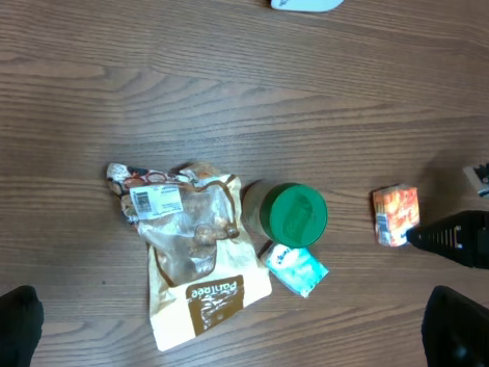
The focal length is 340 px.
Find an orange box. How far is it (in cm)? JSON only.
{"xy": [395, 199], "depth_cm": 43.4}
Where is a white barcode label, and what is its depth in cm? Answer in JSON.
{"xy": [157, 201], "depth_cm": 34.7}
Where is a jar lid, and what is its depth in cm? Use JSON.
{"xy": [293, 208], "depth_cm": 34.1}
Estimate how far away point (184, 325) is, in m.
0.387
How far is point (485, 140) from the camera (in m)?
0.501
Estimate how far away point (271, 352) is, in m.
0.443
